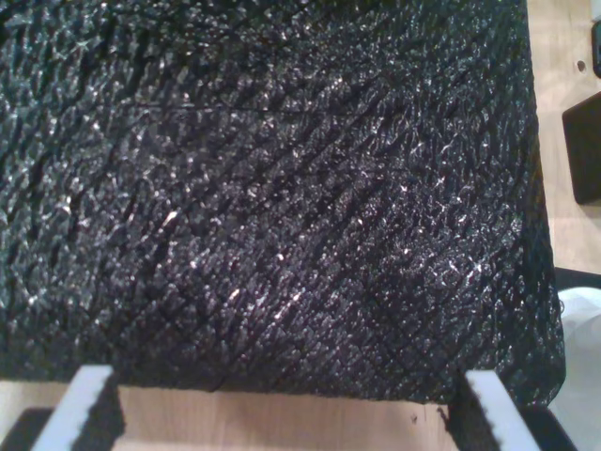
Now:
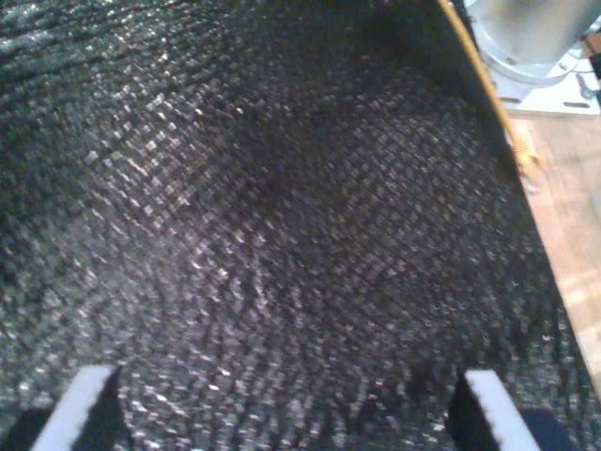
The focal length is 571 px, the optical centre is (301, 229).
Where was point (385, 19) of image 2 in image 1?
out of view
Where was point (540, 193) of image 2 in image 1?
out of view
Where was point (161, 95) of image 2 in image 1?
out of view
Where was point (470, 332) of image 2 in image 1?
out of view
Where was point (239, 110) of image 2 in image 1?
out of view
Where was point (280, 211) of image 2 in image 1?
out of view
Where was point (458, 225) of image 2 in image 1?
out of view
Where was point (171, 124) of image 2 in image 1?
out of view
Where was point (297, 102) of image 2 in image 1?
out of view
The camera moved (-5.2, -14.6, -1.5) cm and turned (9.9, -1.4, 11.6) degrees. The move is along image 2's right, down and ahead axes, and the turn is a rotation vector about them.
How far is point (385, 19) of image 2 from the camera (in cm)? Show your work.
Same point in image 1: out of view, so can't triangulate
Depth ≈ 41.7 cm
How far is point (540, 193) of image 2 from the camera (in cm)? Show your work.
Same point in image 1: out of view, so can't triangulate
Depth ≈ 47.2 cm
